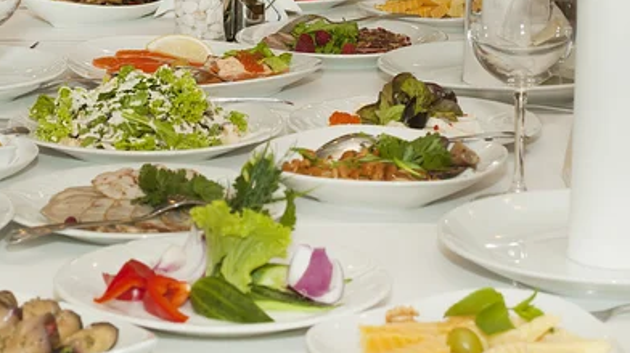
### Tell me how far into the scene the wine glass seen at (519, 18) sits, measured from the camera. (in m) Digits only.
1.92

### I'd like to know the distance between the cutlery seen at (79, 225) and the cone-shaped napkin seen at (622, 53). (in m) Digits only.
0.43

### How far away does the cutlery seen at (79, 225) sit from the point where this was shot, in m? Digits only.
1.81

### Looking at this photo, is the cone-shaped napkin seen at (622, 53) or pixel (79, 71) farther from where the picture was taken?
pixel (79, 71)

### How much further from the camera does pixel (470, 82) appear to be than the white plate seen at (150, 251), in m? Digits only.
0.63

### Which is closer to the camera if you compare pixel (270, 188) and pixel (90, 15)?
pixel (270, 188)

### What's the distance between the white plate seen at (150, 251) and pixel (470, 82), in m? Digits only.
0.70

